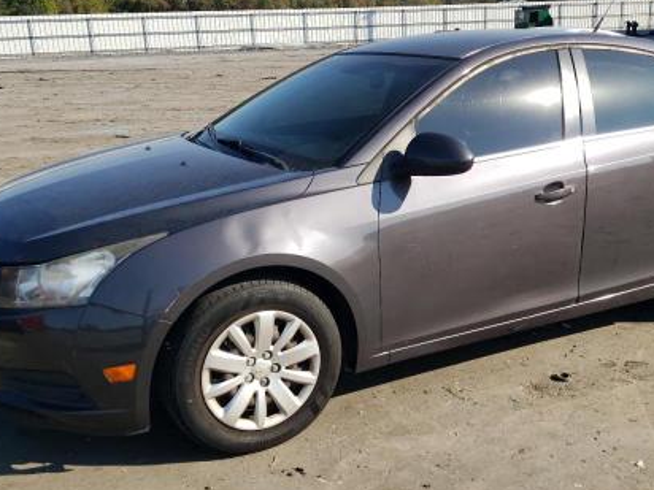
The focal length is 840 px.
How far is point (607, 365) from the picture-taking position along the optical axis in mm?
4385

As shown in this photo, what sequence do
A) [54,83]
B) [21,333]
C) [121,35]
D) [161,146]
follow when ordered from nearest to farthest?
1. [21,333]
2. [161,146]
3. [54,83]
4. [121,35]

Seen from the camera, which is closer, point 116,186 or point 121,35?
point 116,186

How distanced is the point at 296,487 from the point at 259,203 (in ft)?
3.84

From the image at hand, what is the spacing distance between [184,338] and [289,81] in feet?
6.90

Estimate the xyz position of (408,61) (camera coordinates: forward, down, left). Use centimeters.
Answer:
(438, -96, -43)

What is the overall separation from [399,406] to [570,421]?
0.81 meters

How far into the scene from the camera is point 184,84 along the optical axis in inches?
879

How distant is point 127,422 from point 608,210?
8.44ft

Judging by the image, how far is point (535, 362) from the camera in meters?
4.46

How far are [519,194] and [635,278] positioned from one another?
3.31 feet

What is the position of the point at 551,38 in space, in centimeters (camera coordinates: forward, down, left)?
(436, -109, -118)

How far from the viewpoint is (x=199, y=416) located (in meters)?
3.46

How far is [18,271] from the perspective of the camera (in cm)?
339

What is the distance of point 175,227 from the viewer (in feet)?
11.2

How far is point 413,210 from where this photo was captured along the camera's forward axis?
12.4 ft

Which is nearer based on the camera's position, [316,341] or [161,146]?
[316,341]

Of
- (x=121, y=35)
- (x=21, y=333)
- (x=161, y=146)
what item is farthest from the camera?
(x=121, y=35)

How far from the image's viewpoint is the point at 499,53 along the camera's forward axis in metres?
4.20

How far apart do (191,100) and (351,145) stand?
1458cm

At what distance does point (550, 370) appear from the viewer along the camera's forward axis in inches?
171

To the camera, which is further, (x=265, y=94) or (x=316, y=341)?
(x=265, y=94)

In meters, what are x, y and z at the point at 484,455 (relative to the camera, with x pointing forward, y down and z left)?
(3.53, 0.90, -0.67)
